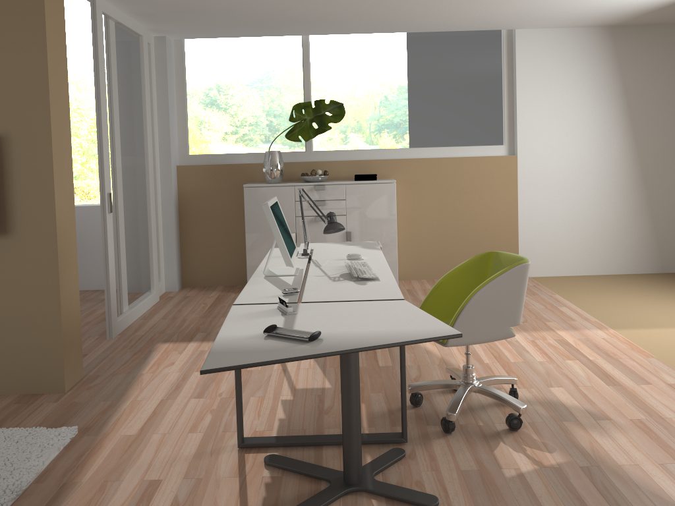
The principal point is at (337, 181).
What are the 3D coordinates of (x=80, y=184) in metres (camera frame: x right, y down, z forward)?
(-5.54, 0.06, 12.50)

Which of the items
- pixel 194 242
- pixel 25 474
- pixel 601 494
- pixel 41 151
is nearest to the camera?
pixel 601 494

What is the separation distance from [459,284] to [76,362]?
2.40 metres

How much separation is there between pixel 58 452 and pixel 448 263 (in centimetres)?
430

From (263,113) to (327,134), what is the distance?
2.37 ft

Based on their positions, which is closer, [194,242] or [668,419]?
[668,419]

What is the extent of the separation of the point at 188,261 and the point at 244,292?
11.4 feet

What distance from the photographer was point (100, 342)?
441 cm

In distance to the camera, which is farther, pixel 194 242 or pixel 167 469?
pixel 194 242

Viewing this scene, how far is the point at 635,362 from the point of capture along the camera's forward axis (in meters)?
3.68

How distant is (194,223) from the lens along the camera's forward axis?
6.18 metres

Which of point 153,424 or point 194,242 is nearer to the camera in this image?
point 153,424

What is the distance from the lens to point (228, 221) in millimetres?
6178

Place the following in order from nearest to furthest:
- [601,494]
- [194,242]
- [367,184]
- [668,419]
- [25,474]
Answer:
[601,494] → [25,474] → [668,419] → [367,184] → [194,242]

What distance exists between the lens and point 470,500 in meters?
2.28

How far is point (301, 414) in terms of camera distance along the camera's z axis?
3.08 m

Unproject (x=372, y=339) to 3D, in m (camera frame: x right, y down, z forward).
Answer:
(0.13, 0.58, 2.13)

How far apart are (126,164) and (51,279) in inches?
65.7

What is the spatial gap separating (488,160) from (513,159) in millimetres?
267

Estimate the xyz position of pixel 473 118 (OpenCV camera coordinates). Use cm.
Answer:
(146, -68, 624)

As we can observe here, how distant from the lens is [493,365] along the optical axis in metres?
3.70

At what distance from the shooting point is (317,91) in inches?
245

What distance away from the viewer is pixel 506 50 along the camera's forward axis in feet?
20.3
